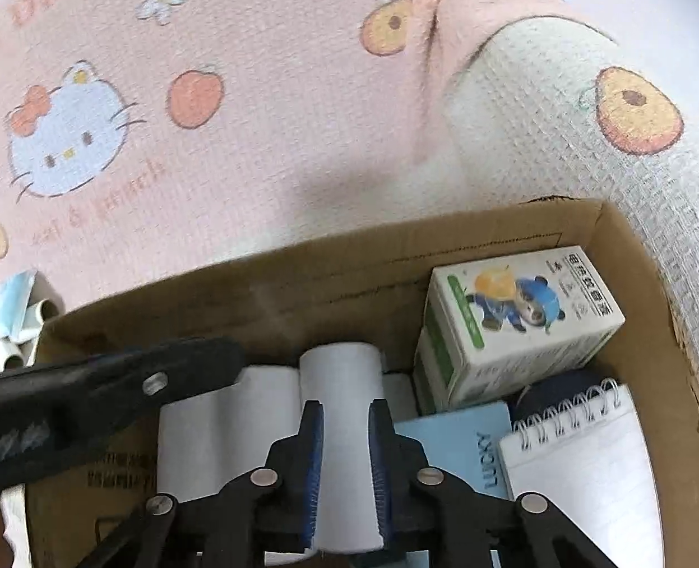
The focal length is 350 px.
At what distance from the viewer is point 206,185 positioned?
339 mm

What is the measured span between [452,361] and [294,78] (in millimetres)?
261

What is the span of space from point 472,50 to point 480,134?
0.242 ft

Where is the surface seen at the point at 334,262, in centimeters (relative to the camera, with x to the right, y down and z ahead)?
(-0.5, -0.7, 11.8)

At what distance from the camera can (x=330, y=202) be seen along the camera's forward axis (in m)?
0.334

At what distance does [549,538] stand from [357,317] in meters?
0.110

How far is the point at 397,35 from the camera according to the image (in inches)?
8.44

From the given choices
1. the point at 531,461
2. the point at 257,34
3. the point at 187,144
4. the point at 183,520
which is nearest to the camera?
the point at 183,520

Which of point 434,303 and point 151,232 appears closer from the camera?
point 434,303

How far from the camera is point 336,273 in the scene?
12.3cm

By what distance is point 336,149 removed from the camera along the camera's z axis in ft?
0.976

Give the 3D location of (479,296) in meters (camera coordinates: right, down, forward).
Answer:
(0.045, 0.004, 0.115)

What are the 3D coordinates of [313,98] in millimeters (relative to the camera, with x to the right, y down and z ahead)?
(-29, -161, 267)

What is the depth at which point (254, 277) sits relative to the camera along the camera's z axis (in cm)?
11.8

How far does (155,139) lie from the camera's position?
0.299m

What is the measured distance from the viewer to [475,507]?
0.200ft

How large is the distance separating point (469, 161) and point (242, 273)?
0.235 m

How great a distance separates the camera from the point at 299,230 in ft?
1.177

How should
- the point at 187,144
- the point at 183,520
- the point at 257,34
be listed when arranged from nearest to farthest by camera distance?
1. the point at 183,520
2. the point at 257,34
3. the point at 187,144

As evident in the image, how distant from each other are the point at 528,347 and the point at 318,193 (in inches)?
10.54

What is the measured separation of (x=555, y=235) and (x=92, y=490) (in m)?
0.225

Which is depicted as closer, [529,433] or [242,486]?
[242,486]
